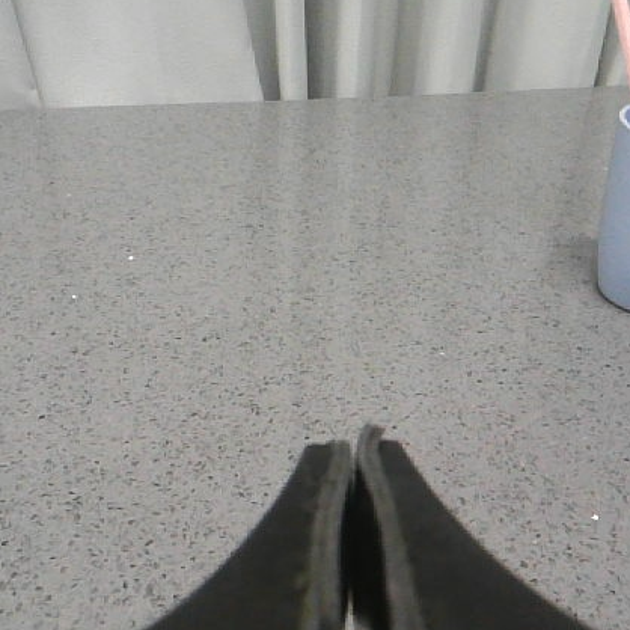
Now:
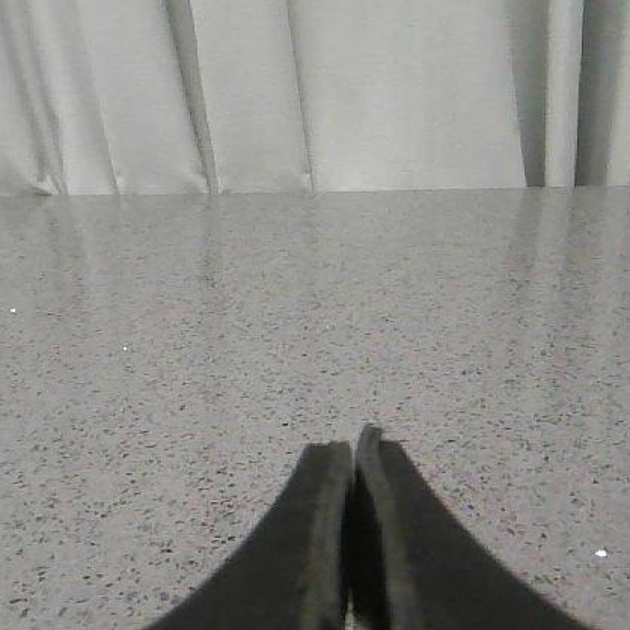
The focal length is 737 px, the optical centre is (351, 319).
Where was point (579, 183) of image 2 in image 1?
[312, 96]
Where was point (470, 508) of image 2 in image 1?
[210, 478]
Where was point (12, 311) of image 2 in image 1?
out of view
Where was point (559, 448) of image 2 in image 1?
[282, 408]
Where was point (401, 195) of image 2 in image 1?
[139, 112]
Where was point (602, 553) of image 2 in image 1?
hidden
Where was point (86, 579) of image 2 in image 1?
out of view
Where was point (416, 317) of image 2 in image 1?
[160, 277]
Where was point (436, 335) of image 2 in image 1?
[179, 297]
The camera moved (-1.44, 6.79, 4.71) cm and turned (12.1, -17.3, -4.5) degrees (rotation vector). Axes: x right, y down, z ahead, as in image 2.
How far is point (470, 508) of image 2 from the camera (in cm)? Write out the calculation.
Match in image 1: (210, 478)
Lens distortion: small
Without the rotation = (210, 478) rotated by (-12.1, 17.3, 4.5) degrees = (414, 645)
Parallax in y = 645 - 508 = 137 px
Pixels from centre = 645 - 319 = 326 px
Depth = (focal length * move down - pixels from centre * move ahead) / parallax = (737 * 6.79 - 326 * 4.71) / 137 = (5004.23 - 1535.46) / 137 = 3468.77 / 137 = 25.3 cm
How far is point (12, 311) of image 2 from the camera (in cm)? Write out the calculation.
Match in image 1: out of view, so can't triangulate
Depth by eye ~ 43.3 cm
